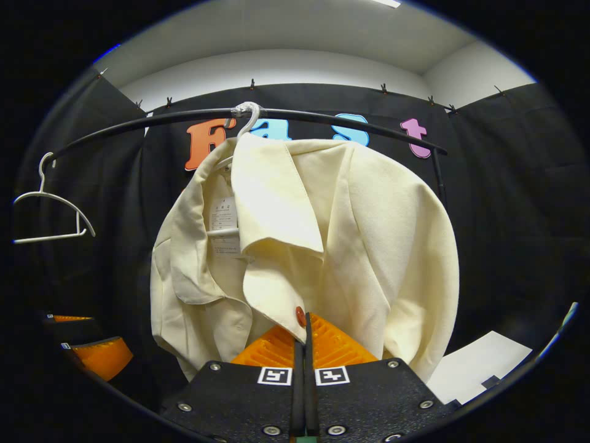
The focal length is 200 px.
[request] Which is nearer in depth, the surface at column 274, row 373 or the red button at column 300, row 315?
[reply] Comparing how far the surface at column 274, row 373 and the red button at column 300, row 315 are from the camera, the nearer is the surface at column 274, row 373.
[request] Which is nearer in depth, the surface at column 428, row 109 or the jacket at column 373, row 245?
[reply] Comparing how far the surface at column 428, row 109 and the jacket at column 373, row 245 are from the camera, the nearer is the jacket at column 373, row 245.
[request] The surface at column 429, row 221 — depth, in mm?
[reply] The z-distance from the camera to the surface at column 429, row 221 is 127 millimetres.
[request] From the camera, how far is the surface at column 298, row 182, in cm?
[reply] Looking through the camera, the surface at column 298, row 182 is about 17.5 centimetres away.
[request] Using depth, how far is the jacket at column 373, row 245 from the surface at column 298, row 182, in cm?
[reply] The real-world distance between the jacket at column 373, row 245 and the surface at column 298, row 182 is approximately 9.1 centimetres.
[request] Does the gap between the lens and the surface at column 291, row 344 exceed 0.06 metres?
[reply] Yes
